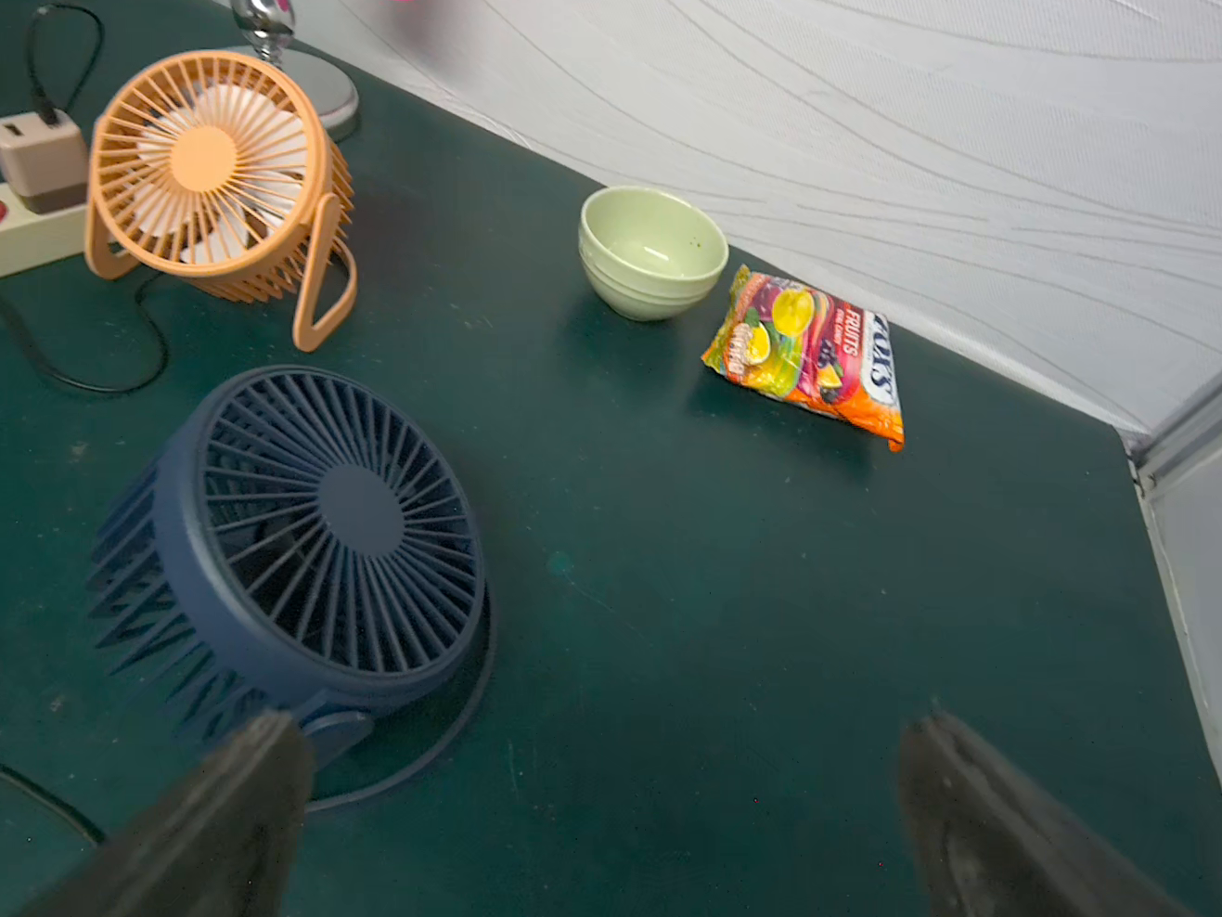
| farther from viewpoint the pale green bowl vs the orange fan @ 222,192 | pale green bowl |
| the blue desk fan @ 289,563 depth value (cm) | 20.6 |
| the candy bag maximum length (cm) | 13.5 |
